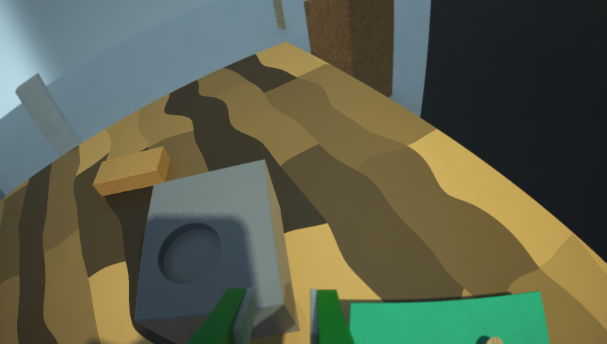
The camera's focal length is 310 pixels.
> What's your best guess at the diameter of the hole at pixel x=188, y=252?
0.033 m
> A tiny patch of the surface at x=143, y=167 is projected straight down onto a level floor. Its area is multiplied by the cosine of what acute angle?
0°
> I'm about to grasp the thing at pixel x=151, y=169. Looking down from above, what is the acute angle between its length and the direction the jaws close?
8°
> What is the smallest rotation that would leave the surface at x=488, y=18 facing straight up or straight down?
90°
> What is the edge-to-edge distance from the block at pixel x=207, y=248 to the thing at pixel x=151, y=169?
0.051 m
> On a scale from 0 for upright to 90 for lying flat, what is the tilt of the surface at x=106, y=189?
0°
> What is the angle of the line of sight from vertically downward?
43°
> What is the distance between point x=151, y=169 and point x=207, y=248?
0.115 m
